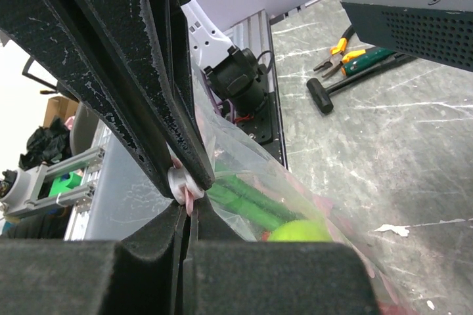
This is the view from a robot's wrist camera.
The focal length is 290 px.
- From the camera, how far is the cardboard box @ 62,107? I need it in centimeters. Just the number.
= 263.0
